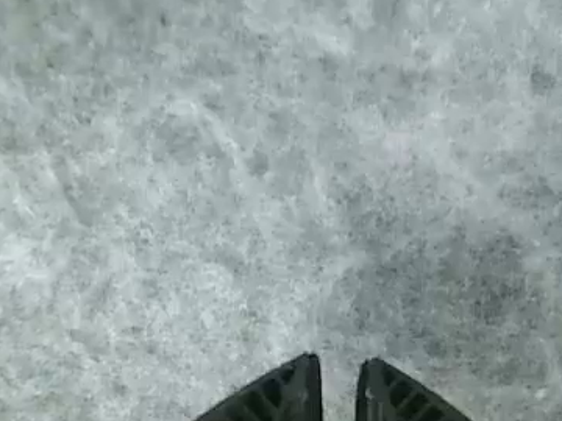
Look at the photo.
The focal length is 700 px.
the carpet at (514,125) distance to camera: 13.7 cm
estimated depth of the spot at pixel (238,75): 14.0 cm
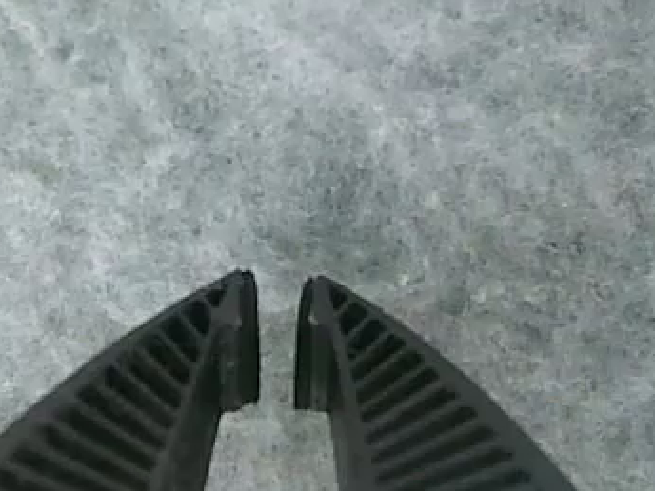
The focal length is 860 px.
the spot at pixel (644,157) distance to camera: 16.2 cm
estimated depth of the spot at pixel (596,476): 16.4 cm
